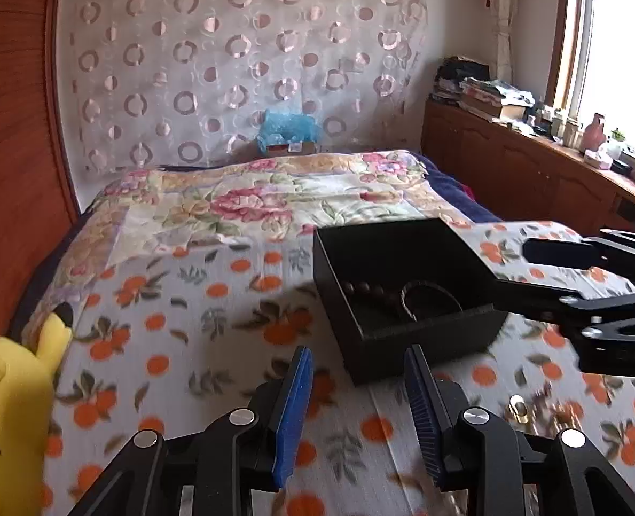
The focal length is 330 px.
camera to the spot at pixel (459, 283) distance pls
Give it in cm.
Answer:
approximately 27.7 cm
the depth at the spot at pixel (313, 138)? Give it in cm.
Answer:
approximately 188.7 cm
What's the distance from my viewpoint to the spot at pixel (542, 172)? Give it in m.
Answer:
approximately 1.245 m
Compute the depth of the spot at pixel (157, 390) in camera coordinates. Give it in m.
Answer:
approximately 0.211 m
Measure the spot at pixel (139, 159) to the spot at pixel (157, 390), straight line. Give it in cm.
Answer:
approximately 201.4 cm
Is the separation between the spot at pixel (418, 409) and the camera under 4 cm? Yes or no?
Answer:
no
